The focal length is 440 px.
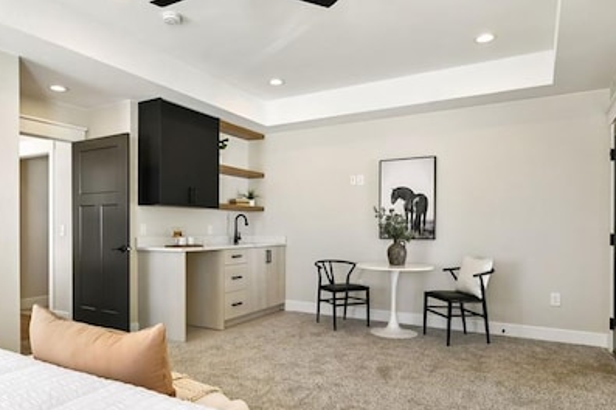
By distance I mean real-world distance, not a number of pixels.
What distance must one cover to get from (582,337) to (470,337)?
3.24 feet

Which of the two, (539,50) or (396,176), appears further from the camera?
(396,176)

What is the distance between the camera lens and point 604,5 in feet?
9.38

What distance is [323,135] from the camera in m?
5.73

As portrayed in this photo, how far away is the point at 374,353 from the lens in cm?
386

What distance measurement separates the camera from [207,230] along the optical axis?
5.48 meters

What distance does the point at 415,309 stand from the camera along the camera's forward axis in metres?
5.07

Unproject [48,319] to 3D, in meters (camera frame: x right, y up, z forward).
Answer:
(-0.95, -0.42, 1.50)

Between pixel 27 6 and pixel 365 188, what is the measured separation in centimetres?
380

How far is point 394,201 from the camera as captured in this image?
524 cm

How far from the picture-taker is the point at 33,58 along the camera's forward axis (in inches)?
126

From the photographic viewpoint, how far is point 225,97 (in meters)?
4.88

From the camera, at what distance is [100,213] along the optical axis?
175 inches

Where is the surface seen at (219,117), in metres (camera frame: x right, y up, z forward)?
(-1.05, 1.00, 5.13)

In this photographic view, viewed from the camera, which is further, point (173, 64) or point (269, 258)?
point (269, 258)

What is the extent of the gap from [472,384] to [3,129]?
3.78 metres

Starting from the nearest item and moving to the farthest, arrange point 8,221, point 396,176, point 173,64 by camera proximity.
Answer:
point 8,221
point 173,64
point 396,176

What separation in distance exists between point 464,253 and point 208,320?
2846 mm

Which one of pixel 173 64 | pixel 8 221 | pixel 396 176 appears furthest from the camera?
pixel 396 176

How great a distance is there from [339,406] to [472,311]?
261 centimetres

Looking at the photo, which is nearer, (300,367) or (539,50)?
(300,367)

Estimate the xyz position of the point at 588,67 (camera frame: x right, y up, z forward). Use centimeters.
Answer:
(222, 109, 390)

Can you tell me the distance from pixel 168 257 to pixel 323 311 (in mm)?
2206
